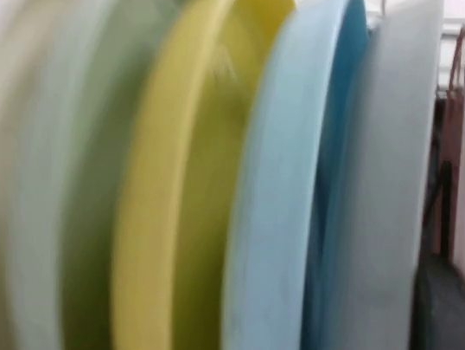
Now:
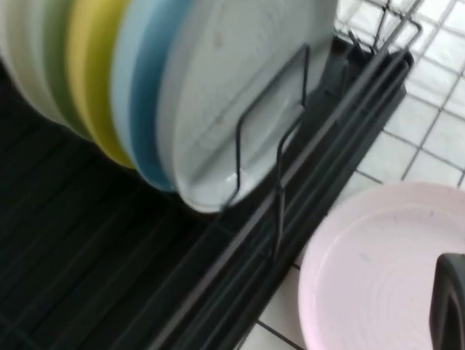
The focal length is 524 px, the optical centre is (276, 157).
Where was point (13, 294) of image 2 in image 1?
out of view
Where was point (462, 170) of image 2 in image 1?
out of view
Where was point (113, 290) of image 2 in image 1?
out of view
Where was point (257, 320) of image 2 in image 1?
out of view
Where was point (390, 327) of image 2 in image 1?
out of view
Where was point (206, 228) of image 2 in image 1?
out of view
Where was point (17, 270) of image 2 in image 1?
out of view
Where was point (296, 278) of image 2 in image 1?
out of view
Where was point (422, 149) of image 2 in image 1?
out of view
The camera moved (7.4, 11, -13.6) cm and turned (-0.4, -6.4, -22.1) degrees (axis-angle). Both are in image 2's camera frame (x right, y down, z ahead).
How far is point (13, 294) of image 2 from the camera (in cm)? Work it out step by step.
Same point in image 1: out of view, so can't triangulate
Depth by eye ≈ 34.2 cm
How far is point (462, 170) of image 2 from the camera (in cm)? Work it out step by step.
Same point in image 1: out of view, so can't triangulate
Depth by eye ≈ 43.0 cm
